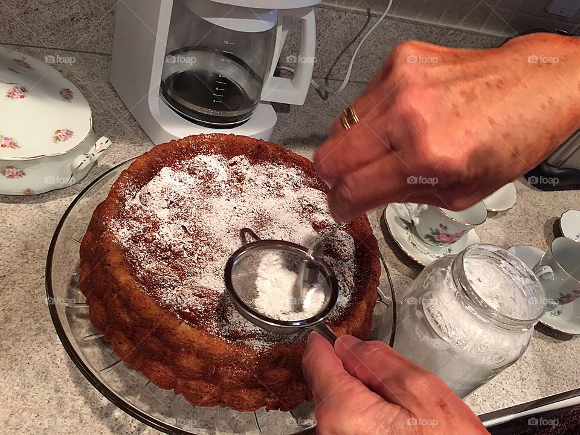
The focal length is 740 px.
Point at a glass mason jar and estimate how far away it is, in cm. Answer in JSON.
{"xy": [469, 315], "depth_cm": 61.0}
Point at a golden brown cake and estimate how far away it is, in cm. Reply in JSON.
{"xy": [191, 255], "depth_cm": 61.0}
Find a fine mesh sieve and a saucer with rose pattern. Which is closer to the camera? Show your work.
Fine mesh sieve: at (281, 285), depth: about 59.3 cm
Saucer with rose pattern: at (415, 242), depth: about 78.3 cm
Comparison: 59.3 < 78.3
Closer to the camera: fine mesh sieve
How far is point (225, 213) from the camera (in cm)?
64.7
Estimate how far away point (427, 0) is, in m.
0.87
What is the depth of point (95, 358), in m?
0.59
